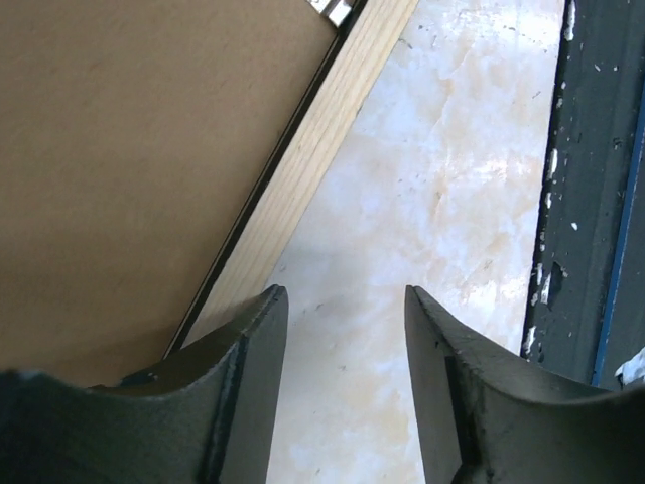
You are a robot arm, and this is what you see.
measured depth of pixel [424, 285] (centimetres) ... 18.9
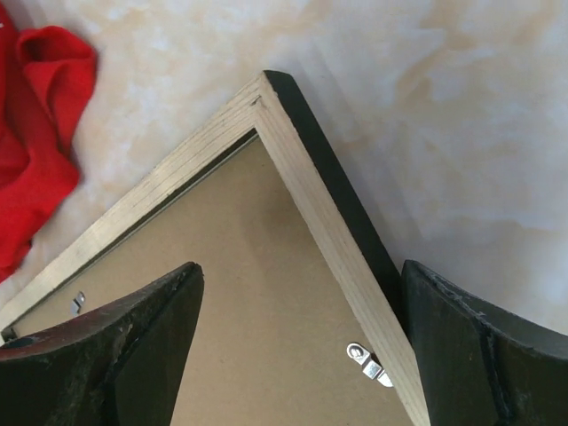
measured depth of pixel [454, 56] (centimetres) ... 12.6
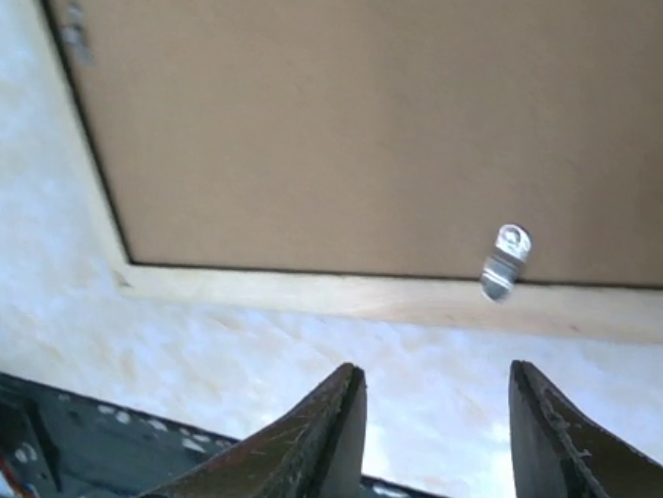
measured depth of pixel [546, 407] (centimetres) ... 10.3
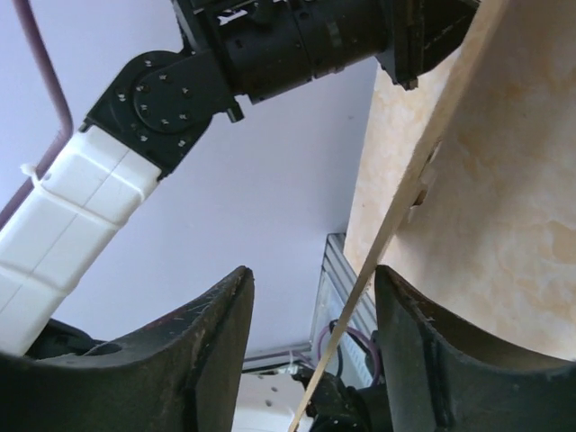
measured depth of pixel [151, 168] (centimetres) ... 25.2
